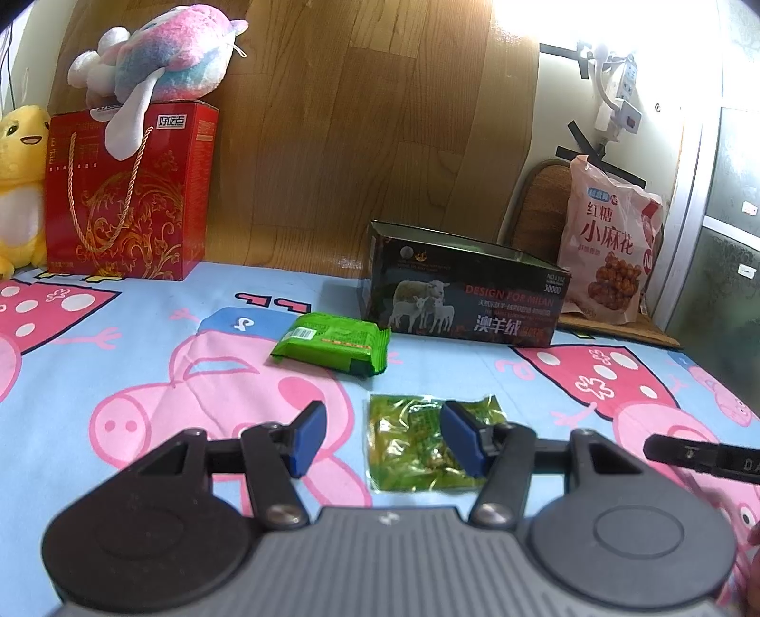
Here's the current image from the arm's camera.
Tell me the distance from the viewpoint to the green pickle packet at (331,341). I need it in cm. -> 24.1 centimeters.
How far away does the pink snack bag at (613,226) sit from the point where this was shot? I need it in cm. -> 41.6 centimeters.
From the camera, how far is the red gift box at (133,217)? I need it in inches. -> 11.6 inches.
